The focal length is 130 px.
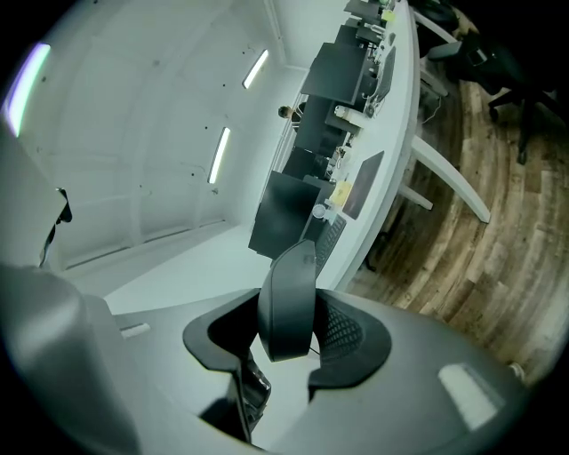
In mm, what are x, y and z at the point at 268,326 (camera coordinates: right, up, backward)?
(-10, -58, -66)

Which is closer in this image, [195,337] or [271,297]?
[195,337]

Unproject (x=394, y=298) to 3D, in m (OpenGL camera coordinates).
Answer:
(0.867, -0.585, -0.822)

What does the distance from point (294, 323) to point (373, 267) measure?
150.0 cm

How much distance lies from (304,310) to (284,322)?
1.3 centimetres

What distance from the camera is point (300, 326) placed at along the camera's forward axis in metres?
0.07

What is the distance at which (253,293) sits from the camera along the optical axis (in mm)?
81

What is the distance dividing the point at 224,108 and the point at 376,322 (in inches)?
136.55

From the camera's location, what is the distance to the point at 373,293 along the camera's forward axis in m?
1.07

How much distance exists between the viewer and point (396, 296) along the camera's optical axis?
804 millimetres

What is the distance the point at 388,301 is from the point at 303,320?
4.237 ft

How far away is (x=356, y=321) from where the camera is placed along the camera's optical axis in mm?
52

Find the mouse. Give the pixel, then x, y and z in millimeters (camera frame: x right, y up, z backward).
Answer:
[286, 301], at (1, -44, -72)

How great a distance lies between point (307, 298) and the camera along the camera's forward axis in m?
0.07

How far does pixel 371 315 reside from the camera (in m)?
0.05

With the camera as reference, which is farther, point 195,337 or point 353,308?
point 353,308

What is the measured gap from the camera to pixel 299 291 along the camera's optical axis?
0.07m
